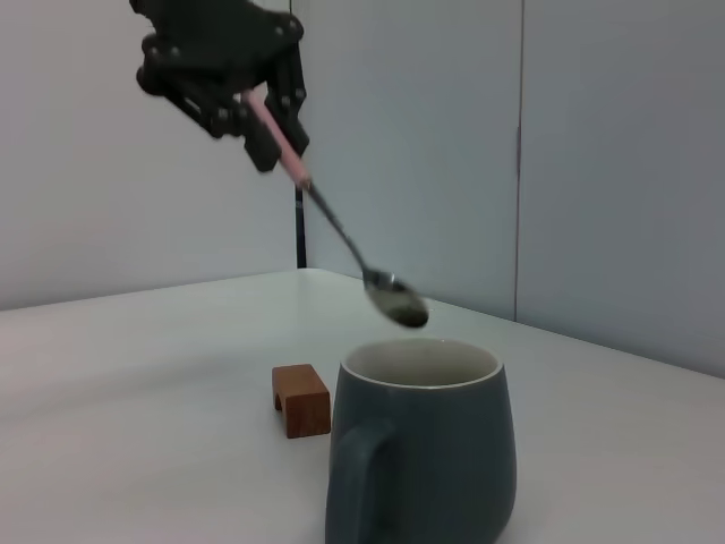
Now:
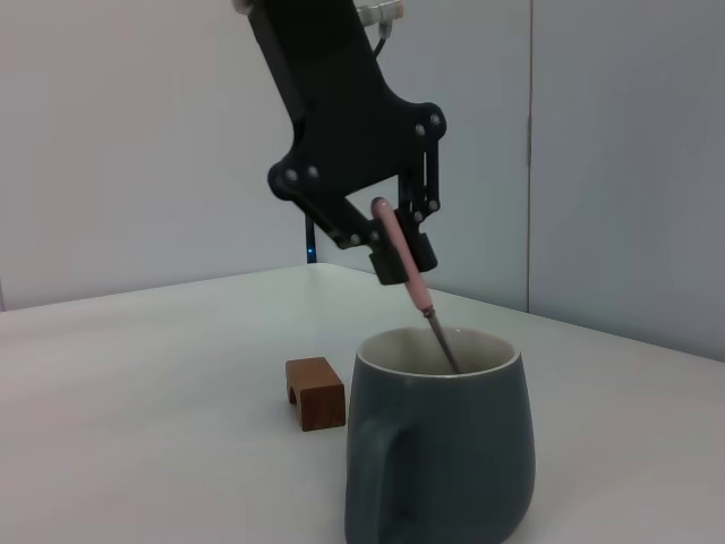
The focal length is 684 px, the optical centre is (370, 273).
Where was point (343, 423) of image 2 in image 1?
[328, 431]
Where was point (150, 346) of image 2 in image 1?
[136, 350]
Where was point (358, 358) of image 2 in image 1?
[342, 367]
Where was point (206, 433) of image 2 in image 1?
[191, 439]
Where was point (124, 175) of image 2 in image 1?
[114, 178]
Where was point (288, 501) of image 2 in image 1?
[270, 509]
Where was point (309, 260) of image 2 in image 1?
[300, 264]
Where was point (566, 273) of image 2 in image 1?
[553, 283]
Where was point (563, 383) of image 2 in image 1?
[548, 393]
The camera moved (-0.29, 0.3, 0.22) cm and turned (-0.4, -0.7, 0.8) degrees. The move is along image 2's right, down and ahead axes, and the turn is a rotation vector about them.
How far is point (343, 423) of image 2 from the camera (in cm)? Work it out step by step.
Same point in image 1: (328, 431)
Lens distortion: small
Without the rotation = (328, 431) rotated by (0.4, 0.7, -0.8) degrees = (339, 426)
Parallax in x = 339 - 343 = -4 px, too small to triangulate
Depth by eye ≈ 45.5 cm
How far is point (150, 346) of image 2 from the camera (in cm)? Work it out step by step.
Same point in image 1: (136, 350)
Lens distortion: small
Without the rotation = (136, 350) rotated by (0.4, 0.7, -0.8) degrees = (147, 348)
Parallax in x = 147 - 150 = -3 px, too small to triangulate
Depth by eye ≈ 64.3 cm
